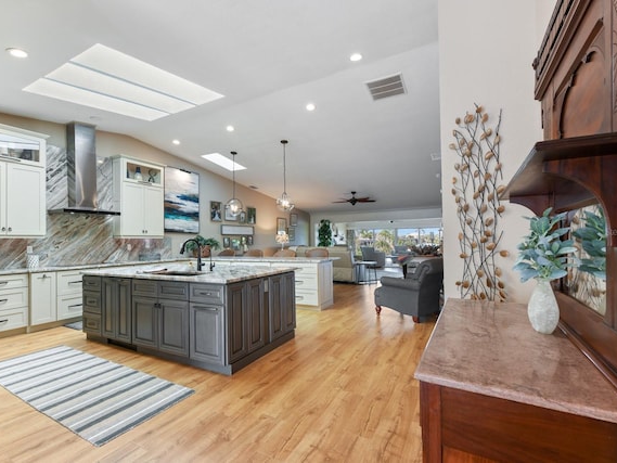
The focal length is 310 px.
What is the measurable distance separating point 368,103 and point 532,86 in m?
3.26

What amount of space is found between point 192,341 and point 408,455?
2054mm

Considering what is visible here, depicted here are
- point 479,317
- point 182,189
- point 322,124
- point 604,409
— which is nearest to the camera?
point 604,409

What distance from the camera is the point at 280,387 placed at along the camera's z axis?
8.46ft

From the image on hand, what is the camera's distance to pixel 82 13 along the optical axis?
2625 millimetres

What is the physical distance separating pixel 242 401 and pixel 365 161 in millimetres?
5964

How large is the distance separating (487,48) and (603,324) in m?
1.93

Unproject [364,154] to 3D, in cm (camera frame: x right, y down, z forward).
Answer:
(124, -170, 687)

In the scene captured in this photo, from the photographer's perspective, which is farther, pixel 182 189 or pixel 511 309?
pixel 182 189

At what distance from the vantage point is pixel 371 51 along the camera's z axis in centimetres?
356

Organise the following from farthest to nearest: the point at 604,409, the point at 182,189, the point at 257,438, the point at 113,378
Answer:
the point at 182,189, the point at 113,378, the point at 257,438, the point at 604,409

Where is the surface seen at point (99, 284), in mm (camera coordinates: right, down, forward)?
(-2504, 636, 3621)

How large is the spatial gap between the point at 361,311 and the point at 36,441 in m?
4.26

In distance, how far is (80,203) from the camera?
16.7ft

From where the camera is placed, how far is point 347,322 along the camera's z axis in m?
4.59

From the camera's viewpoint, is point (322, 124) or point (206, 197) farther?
point (206, 197)

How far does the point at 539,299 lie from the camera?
112cm

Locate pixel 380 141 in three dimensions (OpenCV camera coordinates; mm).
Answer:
(1422, -1796, 6231)

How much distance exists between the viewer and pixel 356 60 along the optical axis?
3.75 metres

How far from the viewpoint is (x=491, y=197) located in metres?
2.03

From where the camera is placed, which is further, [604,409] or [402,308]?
[402,308]

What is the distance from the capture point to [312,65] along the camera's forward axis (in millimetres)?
3781

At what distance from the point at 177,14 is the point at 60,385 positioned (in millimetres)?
3401
